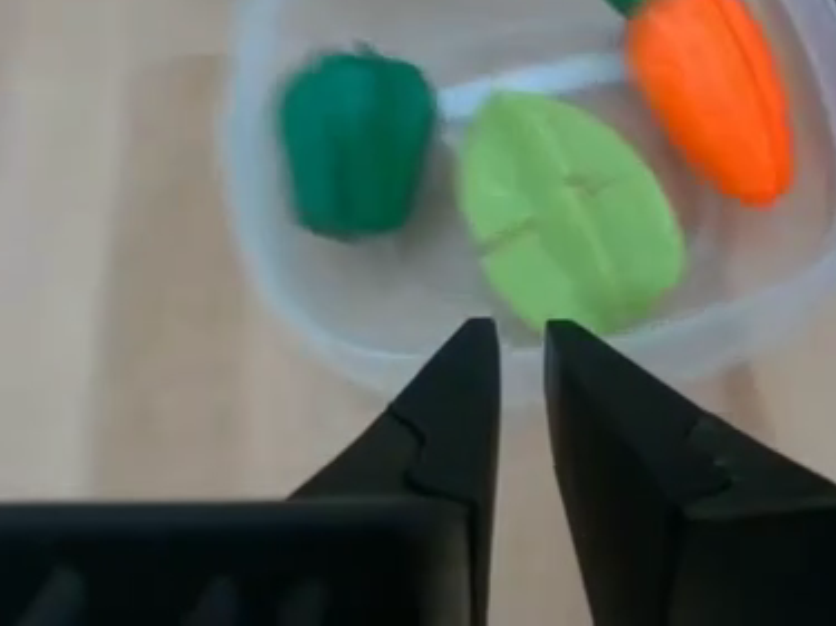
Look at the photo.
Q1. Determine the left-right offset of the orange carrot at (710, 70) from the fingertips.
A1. 5.8 centimetres right

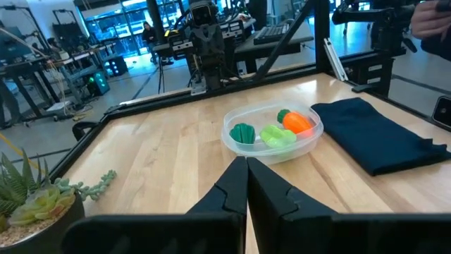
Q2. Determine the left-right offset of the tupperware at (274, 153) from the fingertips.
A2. 6.2 centimetres right

